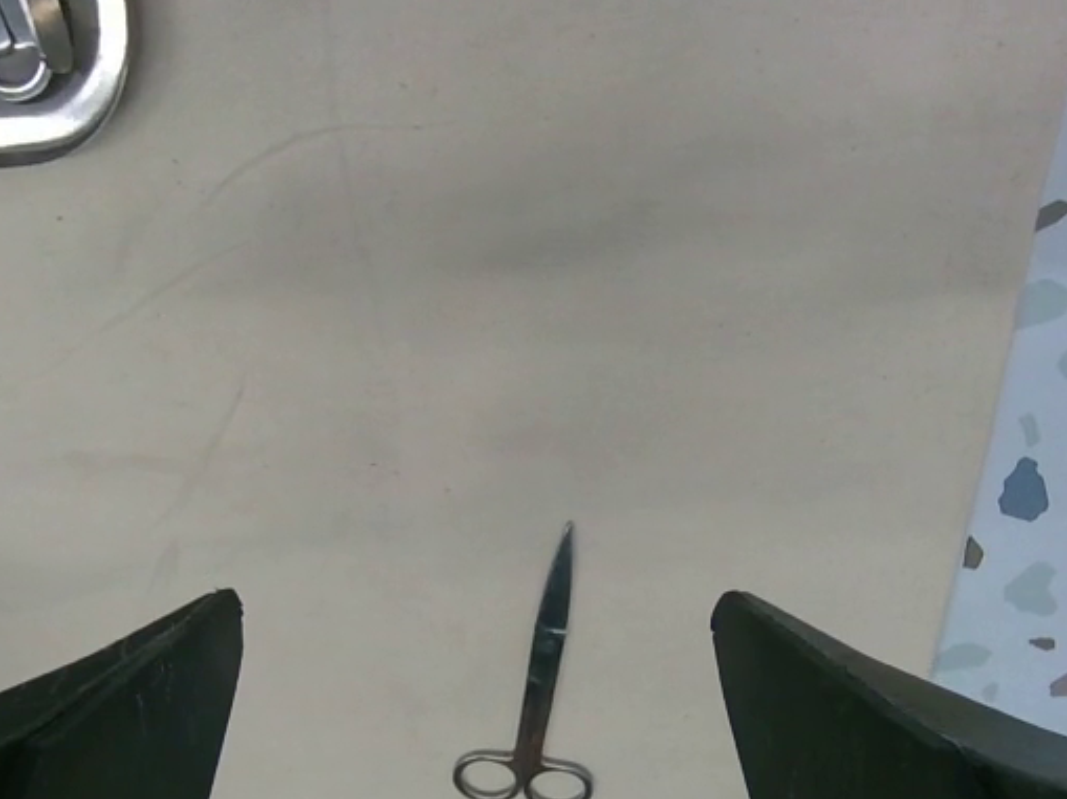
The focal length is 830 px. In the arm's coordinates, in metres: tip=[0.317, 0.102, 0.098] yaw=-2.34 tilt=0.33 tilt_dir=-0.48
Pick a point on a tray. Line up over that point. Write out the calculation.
Tray: pixel (7, 124)
Going straight down, the gripper lands at: (510, 406)
Error right in the image ≈ -0.117 m
Error up in the image ≈ 0.069 m
Image right, in the arm's axes = (cos(yaw), sin(yaw)) = (cos(-2.34), sin(-2.34)) = (-0.696, -0.718)
Image up, in the arm's axes = (-sin(yaw), cos(yaw)) = (0.718, -0.696)
Move = error right · image right + error up · image up = -0.117 · (-0.696, -0.718) + 0.069 · (0.718, -0.696) = (0.131, 0.036) m
Goal = tip + move = (0.317, 0.102) + (0.131, 0.036) = (0.448, 0.138) m
Distance to move = √(0.131² + 0.036²) = 0.136 m
Lined up already (within 0.02 m)? 0.136 ≥ 0.02, so no
